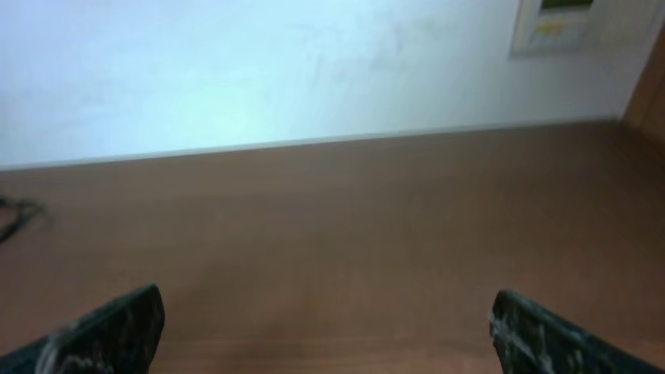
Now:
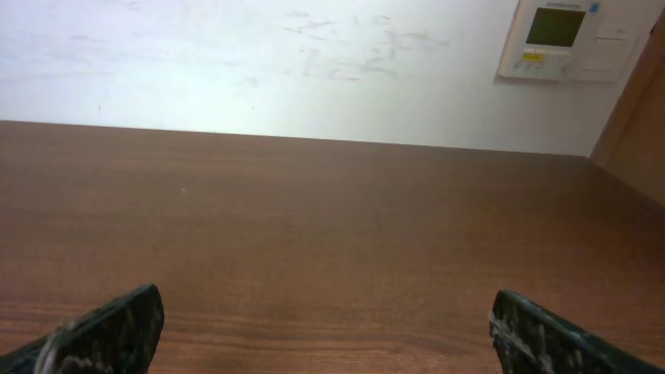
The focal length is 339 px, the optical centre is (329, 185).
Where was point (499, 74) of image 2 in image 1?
[513, 50]
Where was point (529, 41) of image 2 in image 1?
[542, 11]
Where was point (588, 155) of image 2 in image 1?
[621, 114]
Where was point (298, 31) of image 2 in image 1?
[303, 41]
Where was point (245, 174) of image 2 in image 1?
[272, 188]
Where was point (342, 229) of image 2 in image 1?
[367, 236]
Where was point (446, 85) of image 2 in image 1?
[458, 70]
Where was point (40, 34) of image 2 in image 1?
[71, 83]
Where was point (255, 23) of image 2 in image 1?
[260, 40]
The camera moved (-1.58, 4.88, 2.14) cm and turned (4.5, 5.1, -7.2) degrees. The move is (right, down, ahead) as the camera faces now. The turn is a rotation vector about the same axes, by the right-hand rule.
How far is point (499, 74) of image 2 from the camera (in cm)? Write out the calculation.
Match in image 1: (513, 50)
Lens distortion: small
Without the rotation = (513, 50) rotated by (-4.5, -5.1, 7.2) degrees = (484, 105)
Shift in y = 105 - 74 = 31 px
Pixels from centre = 105 - 185 = -80 px
Depth = (focal length * move down - pixels from centre * move ahead) / shift = (339 * 4.88 - (-80) * 2.14) / 31 = (1654.32 - (-171.2)) / 31 = 1825.52 / 31 = 58.9 cm
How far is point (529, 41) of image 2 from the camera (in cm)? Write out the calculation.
Match in image 1: (542, 11)
Lens distortion: small
Without the rotation = (542, 11) rotated by (-4.5, -5.1, 7.2) degrees = (513, 75)
Shift in y = 75 - 41 = 34 px
Pixels from centre = 75 - 185 = -110 px
Depth = (focal length * move down - pixels from centre * move ahead) / shift = (339 * 4.88 - (-110) * 2.14) / 34 = (1654.32 - (-235.4)) / 34 = 1889.72 / 34 = 55.6 cm
